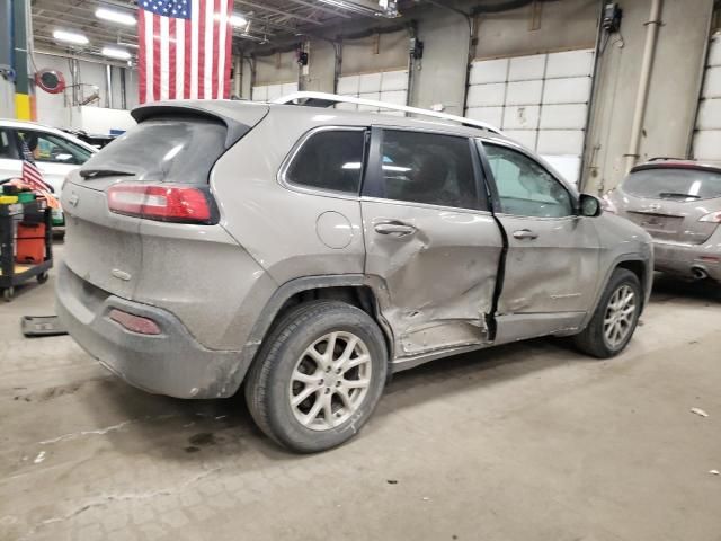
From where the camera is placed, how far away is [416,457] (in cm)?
260

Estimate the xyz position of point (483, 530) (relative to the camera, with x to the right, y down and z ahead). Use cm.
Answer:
(49, 103, 211)

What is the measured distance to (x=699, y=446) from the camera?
9.54 ft

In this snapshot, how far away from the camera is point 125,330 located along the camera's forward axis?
2.20 meters

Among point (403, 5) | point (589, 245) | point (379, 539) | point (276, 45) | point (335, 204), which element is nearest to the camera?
point (379, 539)

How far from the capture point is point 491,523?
7.06 feet

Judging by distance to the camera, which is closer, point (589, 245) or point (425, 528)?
point (425, 528)

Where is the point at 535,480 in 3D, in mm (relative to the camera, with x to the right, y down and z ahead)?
(815, 977, 2471)

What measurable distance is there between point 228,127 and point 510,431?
2154mm

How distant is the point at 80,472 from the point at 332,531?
1133mm

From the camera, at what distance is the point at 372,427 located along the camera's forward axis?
2867 millimetres

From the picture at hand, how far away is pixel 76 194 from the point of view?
259 centimetres

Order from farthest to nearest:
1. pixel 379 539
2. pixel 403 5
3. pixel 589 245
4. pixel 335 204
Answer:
pixel 403 5, pixel 589 245, pixel 335 204, pixel 379 539

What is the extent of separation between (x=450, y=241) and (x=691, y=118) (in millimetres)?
9097

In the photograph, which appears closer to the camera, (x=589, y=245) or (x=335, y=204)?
(x=335, y=204)

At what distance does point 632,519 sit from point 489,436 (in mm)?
778

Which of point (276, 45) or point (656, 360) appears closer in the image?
point (656, 360)

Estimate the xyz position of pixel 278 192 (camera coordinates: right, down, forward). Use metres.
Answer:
(-0.36, -0.34, 2.31)

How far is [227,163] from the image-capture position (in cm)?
224

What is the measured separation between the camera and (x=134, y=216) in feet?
7.13

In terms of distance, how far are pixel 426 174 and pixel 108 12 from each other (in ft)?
50.5

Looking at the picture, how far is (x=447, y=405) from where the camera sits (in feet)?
10.5

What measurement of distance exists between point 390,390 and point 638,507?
1488 mm
